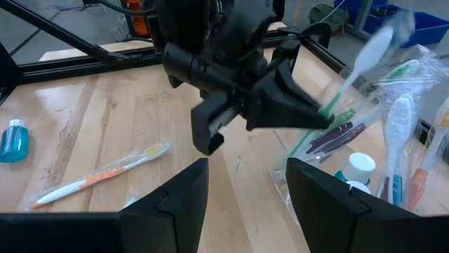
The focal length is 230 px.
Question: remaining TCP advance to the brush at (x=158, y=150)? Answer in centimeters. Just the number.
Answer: 21.3

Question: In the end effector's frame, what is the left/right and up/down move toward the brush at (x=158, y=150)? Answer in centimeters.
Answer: left 11.3 and down 9.7

